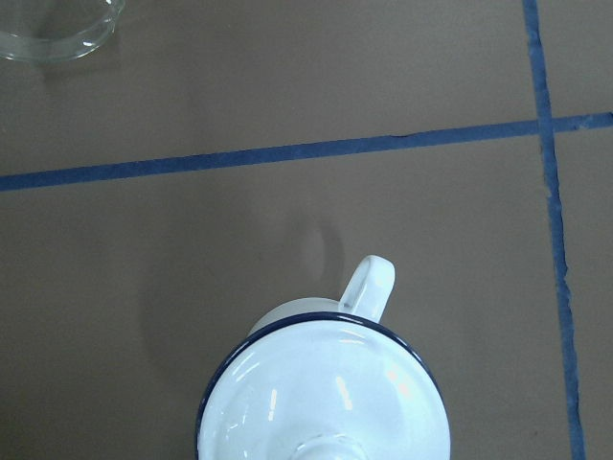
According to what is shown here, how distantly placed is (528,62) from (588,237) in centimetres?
12.2

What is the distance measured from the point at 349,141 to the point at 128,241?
0.516 feet

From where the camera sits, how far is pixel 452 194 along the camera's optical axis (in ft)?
0.955

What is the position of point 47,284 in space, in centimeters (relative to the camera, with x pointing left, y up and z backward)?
(16.8, -3.4, -28.8)

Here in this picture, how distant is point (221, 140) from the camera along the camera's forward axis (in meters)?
0.289

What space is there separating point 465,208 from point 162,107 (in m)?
0.208

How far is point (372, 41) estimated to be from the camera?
0.951 ft

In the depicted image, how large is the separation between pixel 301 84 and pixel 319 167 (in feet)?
0.180

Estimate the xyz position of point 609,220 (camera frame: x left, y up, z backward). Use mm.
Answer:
(-200, 7, -293)

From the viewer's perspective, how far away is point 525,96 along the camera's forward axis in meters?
0.292

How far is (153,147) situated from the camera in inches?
11.35

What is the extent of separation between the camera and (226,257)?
289 mm

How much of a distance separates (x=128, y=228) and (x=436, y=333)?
21.2 cm

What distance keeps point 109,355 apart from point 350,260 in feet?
0.550

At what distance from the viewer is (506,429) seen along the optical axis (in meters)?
0.293

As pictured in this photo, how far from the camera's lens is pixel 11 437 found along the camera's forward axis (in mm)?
286

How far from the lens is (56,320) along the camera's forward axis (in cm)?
28.8

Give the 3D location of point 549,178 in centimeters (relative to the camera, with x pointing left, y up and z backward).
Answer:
(-16.0, 3.5, -29.2)
